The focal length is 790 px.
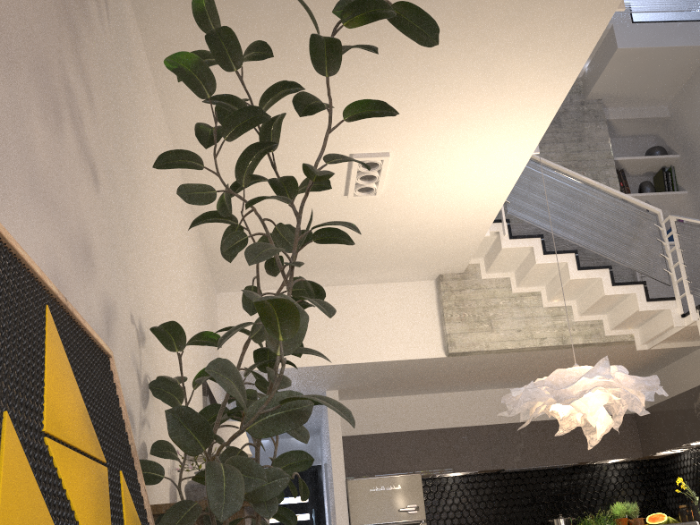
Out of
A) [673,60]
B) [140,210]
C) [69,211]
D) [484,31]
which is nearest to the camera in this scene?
[69,211]

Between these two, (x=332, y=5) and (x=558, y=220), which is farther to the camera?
(x=558, y=220)

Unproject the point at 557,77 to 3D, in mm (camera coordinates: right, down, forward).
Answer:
(1248, -1110, 4858)

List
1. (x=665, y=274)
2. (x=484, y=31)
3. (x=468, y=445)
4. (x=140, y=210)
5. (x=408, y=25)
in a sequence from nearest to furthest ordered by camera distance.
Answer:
1. (x=408, y=25)
2. (x=140, y=210)
3. (x=484, y=31)
4. (x=665, y=274)
5. (x=468, y=445)

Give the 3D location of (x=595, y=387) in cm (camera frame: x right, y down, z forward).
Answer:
(153, 78, 488)

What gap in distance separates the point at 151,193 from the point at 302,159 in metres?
1.61

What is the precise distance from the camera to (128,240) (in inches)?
133

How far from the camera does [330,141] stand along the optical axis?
535 centimetres

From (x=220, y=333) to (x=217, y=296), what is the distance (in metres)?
0.38

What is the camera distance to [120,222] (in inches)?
127

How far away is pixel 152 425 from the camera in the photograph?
3.61 m

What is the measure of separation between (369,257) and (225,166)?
2.21 metres

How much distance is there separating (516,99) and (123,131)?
2606mm

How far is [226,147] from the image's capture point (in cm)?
530

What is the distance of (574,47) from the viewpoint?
459 cm

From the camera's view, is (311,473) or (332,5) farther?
(311,473)

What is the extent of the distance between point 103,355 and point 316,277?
17.7ft

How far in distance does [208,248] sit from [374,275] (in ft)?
5.93

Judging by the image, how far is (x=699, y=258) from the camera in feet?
22.1

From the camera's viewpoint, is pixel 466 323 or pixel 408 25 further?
pixel 466 323

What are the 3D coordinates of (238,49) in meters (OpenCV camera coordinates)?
(-0.46, -0.87, 3.35)

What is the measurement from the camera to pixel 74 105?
2618mm

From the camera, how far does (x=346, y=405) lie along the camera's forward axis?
9530mm
